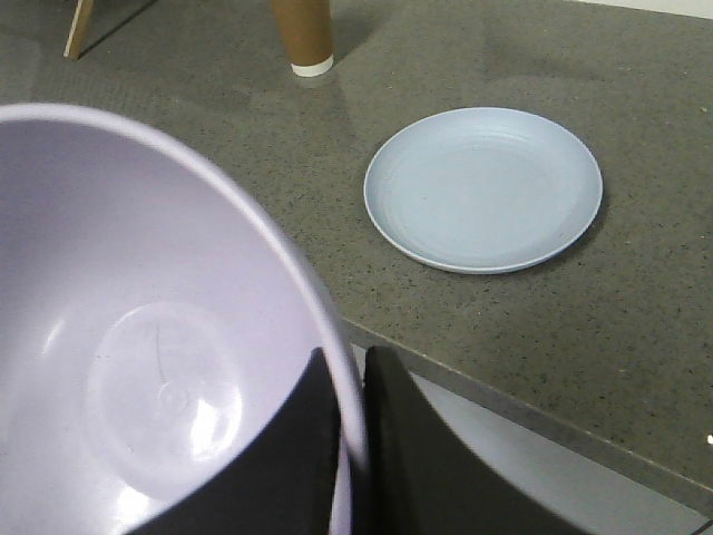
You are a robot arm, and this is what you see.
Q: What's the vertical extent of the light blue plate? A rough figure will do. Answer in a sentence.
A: It stands 3 centimeters high.
